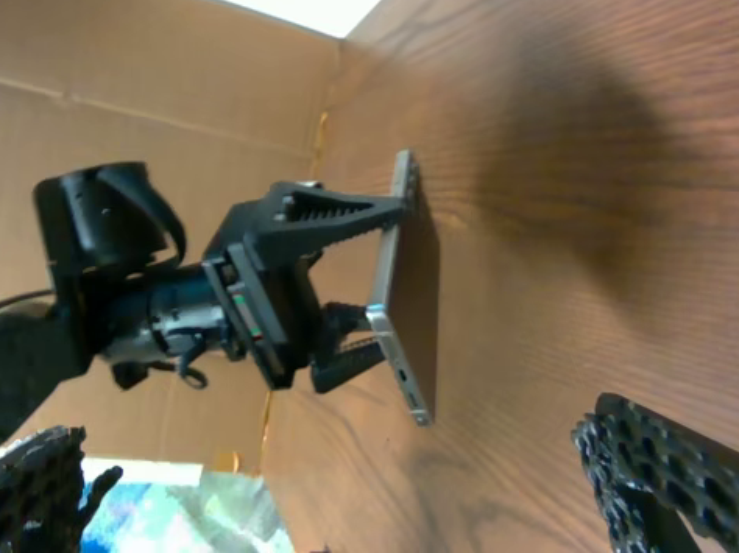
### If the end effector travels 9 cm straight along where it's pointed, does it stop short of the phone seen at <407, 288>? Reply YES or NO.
YES

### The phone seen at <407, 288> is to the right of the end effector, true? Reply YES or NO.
YES

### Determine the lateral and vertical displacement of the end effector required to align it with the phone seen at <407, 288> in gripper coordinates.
4.4 cm to the right / 3.9 cm down

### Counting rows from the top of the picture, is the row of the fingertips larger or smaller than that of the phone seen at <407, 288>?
larger

